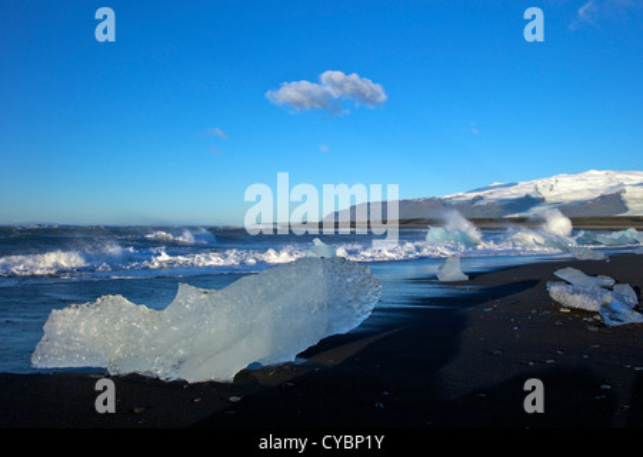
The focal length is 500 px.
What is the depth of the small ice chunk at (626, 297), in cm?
512.1
